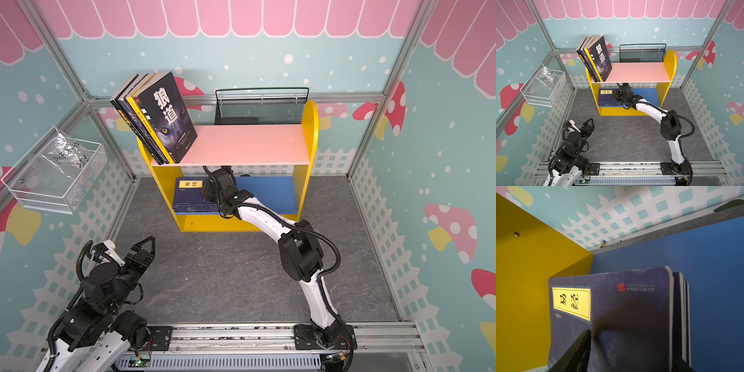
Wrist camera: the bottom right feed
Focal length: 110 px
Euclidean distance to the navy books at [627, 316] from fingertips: 1.4in.
